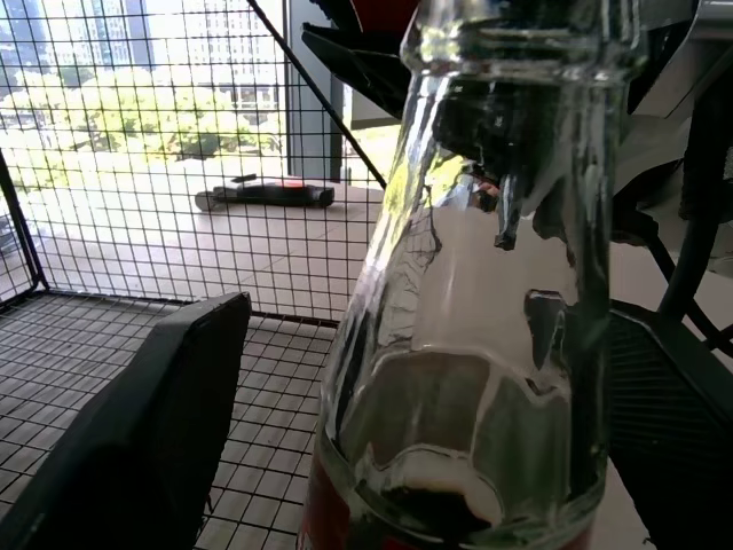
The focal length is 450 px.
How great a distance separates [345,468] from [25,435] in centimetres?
21.6

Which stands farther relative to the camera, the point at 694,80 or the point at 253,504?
the point at 253,504

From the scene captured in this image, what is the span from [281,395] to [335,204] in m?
0.363

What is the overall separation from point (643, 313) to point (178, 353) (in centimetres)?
7.4

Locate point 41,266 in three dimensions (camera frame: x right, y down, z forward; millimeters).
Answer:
(-265, -6, 367)

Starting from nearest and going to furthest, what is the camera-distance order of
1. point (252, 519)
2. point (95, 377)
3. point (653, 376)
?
point (653, 376), point (252, 519), point (95, 377)

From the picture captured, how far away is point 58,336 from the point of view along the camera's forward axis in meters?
0.291

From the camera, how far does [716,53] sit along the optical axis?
105 mm

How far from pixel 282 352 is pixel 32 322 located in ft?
0.578

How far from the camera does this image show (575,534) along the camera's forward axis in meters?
0.063

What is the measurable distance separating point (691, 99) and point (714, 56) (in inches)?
0.46

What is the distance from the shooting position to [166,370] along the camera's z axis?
62mm

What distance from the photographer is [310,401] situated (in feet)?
0.781

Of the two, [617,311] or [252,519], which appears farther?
[252,519]

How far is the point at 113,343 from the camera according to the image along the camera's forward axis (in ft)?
0.935

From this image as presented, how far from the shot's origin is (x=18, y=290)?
1.096 feet

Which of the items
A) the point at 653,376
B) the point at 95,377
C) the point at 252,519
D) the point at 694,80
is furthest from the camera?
the point at 95,377

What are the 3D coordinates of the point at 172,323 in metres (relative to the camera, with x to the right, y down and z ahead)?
(-0.031, 0.008, 0.072)

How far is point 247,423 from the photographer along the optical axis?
222 mm

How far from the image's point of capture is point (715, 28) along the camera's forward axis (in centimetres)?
10.3

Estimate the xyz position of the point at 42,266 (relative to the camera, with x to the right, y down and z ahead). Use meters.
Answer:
(-0.268, -0.006, 0.372)

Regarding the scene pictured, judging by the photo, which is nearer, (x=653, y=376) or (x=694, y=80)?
(x=653, y=376)
